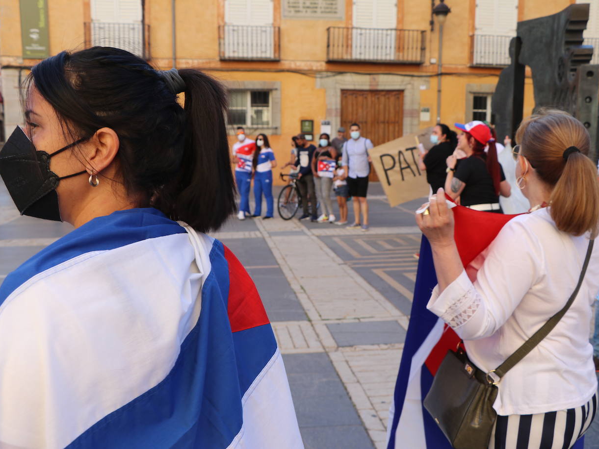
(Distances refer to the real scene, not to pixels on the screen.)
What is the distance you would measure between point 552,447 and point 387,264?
558 cm

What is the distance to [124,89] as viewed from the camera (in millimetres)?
1168

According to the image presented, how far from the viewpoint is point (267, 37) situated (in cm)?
1888

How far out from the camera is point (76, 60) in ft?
3.88

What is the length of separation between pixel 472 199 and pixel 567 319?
4177 mm

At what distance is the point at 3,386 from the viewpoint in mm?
906

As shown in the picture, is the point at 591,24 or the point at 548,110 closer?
the point at 548,110

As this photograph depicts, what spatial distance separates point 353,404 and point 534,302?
6.23ft

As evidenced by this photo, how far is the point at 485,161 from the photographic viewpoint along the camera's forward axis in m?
5.84

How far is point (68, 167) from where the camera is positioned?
1.22 meters

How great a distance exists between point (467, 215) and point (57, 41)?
1905 centimetres

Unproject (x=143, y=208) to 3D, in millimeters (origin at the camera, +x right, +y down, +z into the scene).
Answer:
(-333, -34, 1216)

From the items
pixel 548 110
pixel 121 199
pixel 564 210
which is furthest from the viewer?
pixel 548 110

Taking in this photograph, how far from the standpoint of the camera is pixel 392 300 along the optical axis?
5.67 metres

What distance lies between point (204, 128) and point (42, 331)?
0.57 m

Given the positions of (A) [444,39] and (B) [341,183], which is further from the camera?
(A) [444,39]

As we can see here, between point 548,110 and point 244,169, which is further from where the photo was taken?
point 244,169

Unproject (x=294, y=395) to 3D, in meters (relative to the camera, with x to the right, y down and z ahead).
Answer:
(-0.03, 1.06, 3.52)

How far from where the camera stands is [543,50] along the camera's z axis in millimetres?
5708

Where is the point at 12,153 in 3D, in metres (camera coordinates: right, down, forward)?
(-0.65, -0.16, 1.29)

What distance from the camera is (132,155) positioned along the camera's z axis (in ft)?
3.97

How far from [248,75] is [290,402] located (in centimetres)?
1864

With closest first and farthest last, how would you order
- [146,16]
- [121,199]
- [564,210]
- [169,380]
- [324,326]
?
[169,380] → [121,199] → [564,210] → [324,326] → [146,16]
